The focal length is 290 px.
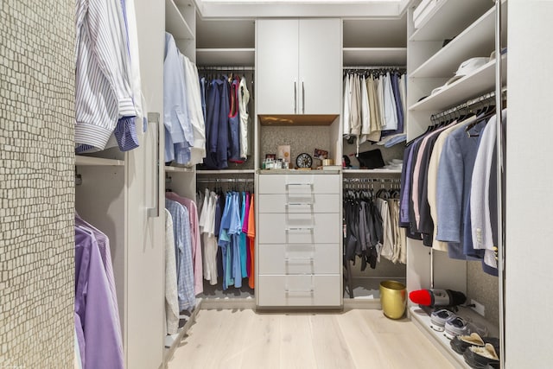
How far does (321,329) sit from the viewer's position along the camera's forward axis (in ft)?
6.63

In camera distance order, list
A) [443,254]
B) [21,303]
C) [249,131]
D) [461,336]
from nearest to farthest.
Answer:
1. [21,303]
2. [461,336]
3. [443,254]
4. [249,131]

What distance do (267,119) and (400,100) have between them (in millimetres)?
1125

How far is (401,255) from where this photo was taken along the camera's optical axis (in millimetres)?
2297

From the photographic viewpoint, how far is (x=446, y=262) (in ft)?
7.14

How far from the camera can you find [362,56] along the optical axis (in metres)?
2.44

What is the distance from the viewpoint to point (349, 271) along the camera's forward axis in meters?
2.37

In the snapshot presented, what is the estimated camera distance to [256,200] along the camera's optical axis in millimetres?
2254

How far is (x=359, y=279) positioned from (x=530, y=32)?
2323 millimetres

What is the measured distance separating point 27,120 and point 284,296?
7.04 feet

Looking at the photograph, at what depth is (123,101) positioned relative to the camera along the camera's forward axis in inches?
35.4

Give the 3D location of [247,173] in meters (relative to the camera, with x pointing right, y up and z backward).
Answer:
(-0.26, 0.10, -2.57)

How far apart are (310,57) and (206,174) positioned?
1.32 m

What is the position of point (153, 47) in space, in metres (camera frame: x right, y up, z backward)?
(-0.59, 0.65, -1.36)

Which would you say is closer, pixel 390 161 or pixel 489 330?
pixel 489 330

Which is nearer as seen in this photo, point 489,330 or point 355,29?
point 489,330

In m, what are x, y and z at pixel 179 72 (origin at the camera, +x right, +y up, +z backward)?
(-0.57, 0.66, -1.68)

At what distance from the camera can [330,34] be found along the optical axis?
2.28 meters

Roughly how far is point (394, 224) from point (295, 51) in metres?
1.62

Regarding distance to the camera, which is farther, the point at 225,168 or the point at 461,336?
the point at 225,168

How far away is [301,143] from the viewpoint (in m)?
2.77

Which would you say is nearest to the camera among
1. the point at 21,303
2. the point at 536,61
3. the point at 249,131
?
the point at 21,303

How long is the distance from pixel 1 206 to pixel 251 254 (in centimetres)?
212
